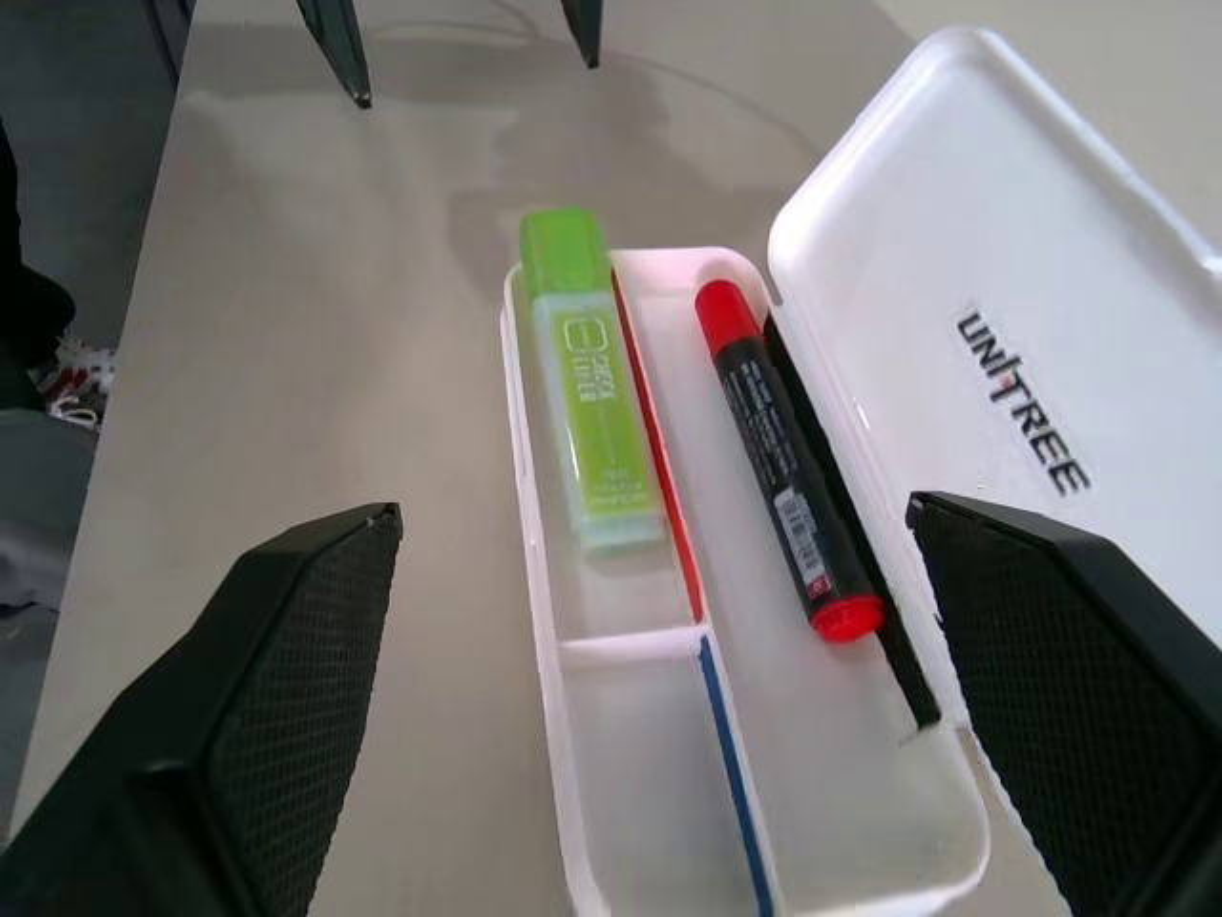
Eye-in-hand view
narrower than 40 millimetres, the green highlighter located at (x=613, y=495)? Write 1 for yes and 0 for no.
1
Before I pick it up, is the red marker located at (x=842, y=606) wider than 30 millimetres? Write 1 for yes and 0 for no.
0
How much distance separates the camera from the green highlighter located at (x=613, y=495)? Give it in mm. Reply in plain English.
The depth is 196 millimetres.
